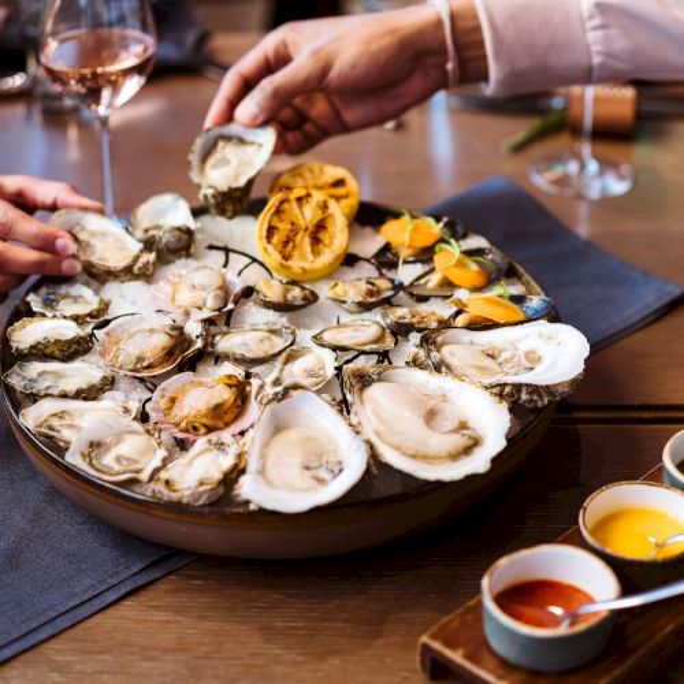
the depth at the raw oyster on half shell seen at (x=513, y=359), in cm? Number only. -> 94.5
Need depth of the wine glass seen at (x=583, y=167) from the camera. In cm, please. Number only. -> 134.1
The small ceramic bowl seen at (x=541, y=638) and the charred lemon slice seen at (x=303, y=234): how much farther off is the second one, in cm? Number only. -> 29.8
By how much does the camera's distance to the spot at pixel (x=285, y=127) exceed its distance to the spot at pixel (x=393, y=577), in cm? Number only. -> 44.2
I'd like to know the distance between the spot at pixel (x=510, y=110) and the small ceramic bowl seen at (x=541, y=638). In cm, please. Number only. -> 78.4
In this image, which is closer: the spot at pixel (x=510, y=110) or the spot at pixel (x=38, y=420)? -> spot at pixel (x=38, y=420)
Could you work out the distance between the spot at pixel (x=285, y=127) and the wine glass seen at (x=583, y=167), in cm? Number only. -> 26.3
